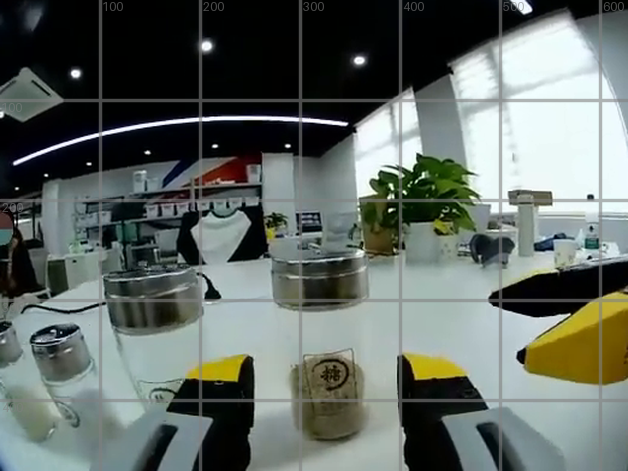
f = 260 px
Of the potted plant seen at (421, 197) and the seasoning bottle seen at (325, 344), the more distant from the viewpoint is the potted plant.
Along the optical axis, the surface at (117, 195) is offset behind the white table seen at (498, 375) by 3.996 m.
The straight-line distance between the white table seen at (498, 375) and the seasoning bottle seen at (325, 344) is 0.176 m.
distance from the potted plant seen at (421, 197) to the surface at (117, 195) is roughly 5.736 m
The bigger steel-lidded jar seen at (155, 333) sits 0.091 m from the camera.
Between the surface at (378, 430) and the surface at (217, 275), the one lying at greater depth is the surface at (217, 275).
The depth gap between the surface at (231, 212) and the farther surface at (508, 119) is 0.395 m.
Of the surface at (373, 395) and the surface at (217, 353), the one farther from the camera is the surface at (217, 353).
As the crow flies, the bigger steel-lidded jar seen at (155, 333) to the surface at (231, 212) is 1.191 m.
